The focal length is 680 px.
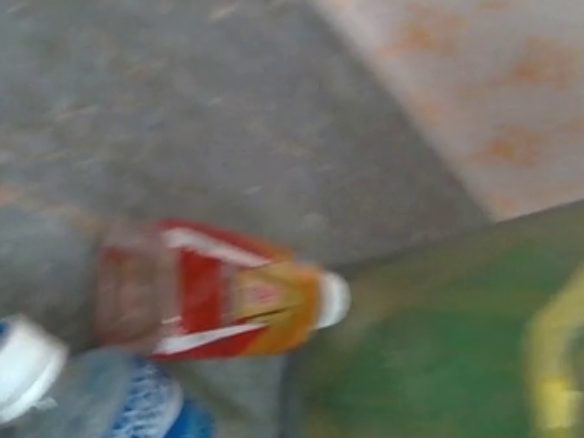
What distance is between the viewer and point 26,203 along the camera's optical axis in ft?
0.958

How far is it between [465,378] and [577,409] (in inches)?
2.56

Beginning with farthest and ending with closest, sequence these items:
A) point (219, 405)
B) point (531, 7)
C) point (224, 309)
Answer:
point (531, 7)
point (219, 405)
point (224, 309)

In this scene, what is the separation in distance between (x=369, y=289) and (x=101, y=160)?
16.6 cm

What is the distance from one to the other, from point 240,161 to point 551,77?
0.288 metres

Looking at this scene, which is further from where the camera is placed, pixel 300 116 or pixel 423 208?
pixel 423 208

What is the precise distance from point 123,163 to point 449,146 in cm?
35.6

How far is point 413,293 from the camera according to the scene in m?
0.363

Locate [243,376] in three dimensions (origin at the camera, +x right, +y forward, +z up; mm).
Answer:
(-26, 366, -83)

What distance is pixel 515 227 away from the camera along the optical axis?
1.202ft

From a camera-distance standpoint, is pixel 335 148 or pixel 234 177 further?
pixel 335 148

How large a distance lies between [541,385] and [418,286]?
4.88 inches

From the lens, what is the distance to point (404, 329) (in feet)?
1.138

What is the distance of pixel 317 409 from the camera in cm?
36.1

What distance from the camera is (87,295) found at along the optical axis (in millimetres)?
307

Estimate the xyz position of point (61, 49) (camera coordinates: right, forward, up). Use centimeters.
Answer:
(-11.0, 31.8, 8.1)

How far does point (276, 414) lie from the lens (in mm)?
378

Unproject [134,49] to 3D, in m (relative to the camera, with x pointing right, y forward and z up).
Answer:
(-0.083, 0.351, 0.089)

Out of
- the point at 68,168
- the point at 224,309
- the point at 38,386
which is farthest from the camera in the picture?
the point at 68,168

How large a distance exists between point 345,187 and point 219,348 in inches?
7.90

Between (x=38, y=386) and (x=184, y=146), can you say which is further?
(x=184, y=146)

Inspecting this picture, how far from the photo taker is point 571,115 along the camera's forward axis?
56.3 cm

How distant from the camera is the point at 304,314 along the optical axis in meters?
0.328
